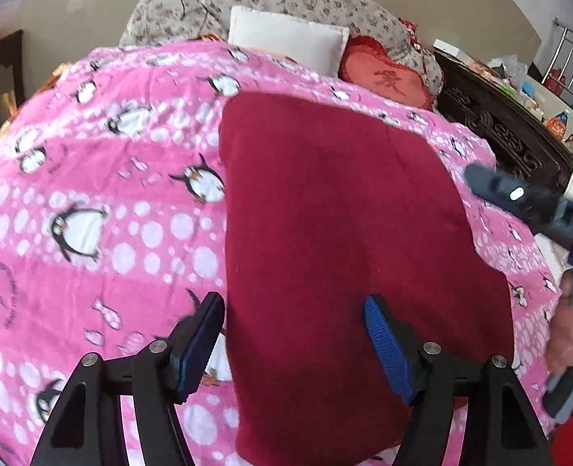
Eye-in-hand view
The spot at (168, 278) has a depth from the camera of 15.5 centimetres.
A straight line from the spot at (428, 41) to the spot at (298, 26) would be 98.8 centimetres long.
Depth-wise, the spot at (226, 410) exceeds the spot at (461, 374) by 5.6 centimetres.
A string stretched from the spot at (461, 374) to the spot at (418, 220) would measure 11.6 centimetres.
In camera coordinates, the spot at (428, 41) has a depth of 98.8 centimetres.
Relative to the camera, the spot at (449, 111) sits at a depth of 102.4 centimetres.
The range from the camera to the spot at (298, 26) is 62.3 centimetres.
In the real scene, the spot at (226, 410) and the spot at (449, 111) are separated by 148.1 centimetres, point to point.
